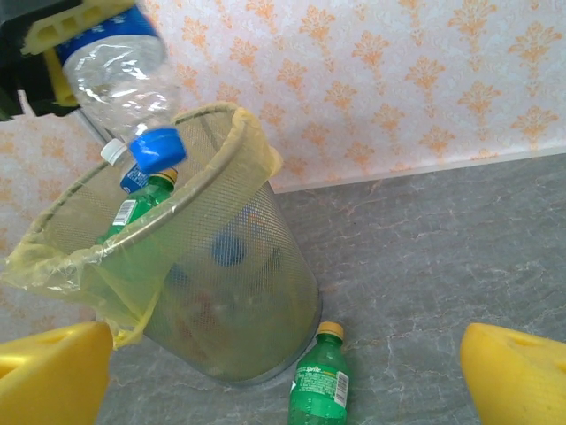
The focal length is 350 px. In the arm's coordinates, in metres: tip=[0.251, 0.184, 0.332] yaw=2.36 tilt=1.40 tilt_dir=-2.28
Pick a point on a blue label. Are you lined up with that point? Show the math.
Blue label: pixel (130, 22)
Where the gripper would land if lowered vertically: below the image
Offset right in the image ≈ -0.057 m
Offset up in the image ≈ 0.161 m
Image right, in the arm's axes = (cos(yaw), sin(yaw)) = (cos(2.36), sin(2.36)) = (-0.710, 0.704)
Image up, in the arm's axes = (-sin(yaw), cos(yaw)) = (-0.704, -0.710)
Move = offset right × image right + offset up × image up = -0.057 × (-0.710, 0.704) + 0.161 × (-0.704, -0.710) = (-0.073, -0.154) m
New position = tip + move = (0.251, 0.184) + (-0.073, -0.154) = (0.178, 0.030) m
Length of the move = √((-0.073)² + (-0.154)²) = 0.170 m
Lined up (within 0.02 m)? 0.170 ≥ 0.02, so no
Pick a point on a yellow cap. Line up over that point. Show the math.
Yellow cap: pixel (331, 328)
Where the gripper would land if lowered vertically: below the image
Offset right in the image ≈ -0.067 m
Offset up in the image ≈ 0.193 m
Image right, in the arm's axes = (cos(yaw), sin(yaw)) = (cos(2.36), sin(2.36)) = (-0.710, 0.704)
Image up, in the arm's axes = (-sin(yaw), cos(yaw)) = (-0.704, -0.710)
Move = offset right × image right + offset up × image up = -0.067 × (-0.710, 0.704) + 0.193 × (-0.704, -0.710) = (-0.088, -0.184) m
New position = tip + move = (0.251, 0.184) + (-0.088, -0.184) = (0.163, 0.000) m
Length of the move = √((-0.088)² + (-0.184)²) = 0.204 m
Already lined up (within 0.02 m)? 0.204 ≥ 0.02, so no
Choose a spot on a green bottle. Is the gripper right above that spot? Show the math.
Green bottle: pixel (319, 390)
Where the gripper would land if lowered vertically: below the image
Offset right in the image ≈ -0.082 m
Offset up in the image ≈ 0.116 m
Image right, in the arm's axes = (cos(yaw), sin(yaw)) = (cos(2.36), sin(2.36)) = (-0.710, 0.704)
Image up, in the arm's axes = (-sin(yaw), cos(yaw)) = (-0.704, -0.710)
Move = offset right × image right + offset up × image up = -0.082 × (-0.710, 0.704) + 0.116 × (-0.704, -0.710) = (-0.023, -0.140) m
New position = tip + move = (0.251, 0.184) + (-0.023, -0.140) = (0.228, 0.044) m
Length of the move = √((-0.023)² + (-0.140)²) = 0.142 m
Lined up (within 0.02 m)? 0.142 ≥ 0.02, so no
